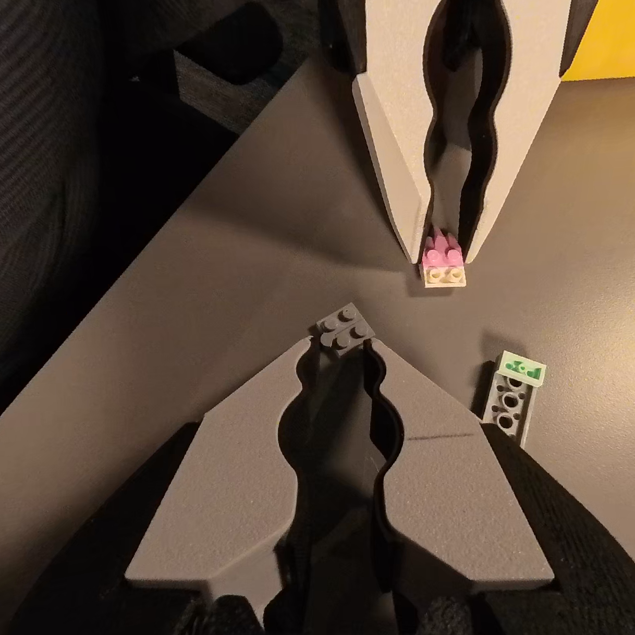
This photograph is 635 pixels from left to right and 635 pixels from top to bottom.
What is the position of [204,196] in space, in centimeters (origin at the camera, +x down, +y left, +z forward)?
(-4.7, 4.5, 18.7)

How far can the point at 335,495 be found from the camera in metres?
0.133

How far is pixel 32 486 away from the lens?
0.135 meters

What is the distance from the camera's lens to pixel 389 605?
0.117m

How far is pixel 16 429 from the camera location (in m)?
0.144

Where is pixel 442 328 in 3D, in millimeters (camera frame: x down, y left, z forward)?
(6, -49, 160)

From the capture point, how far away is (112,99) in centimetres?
32.3

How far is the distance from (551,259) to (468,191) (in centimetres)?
4.8

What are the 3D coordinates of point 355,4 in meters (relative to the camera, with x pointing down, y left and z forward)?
(-0.089, -0.012, 0.138)

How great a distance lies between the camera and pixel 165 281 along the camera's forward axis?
0.169m

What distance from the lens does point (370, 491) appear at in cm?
13.4

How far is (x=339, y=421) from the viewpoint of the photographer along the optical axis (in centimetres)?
14.4

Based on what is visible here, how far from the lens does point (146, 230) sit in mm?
299
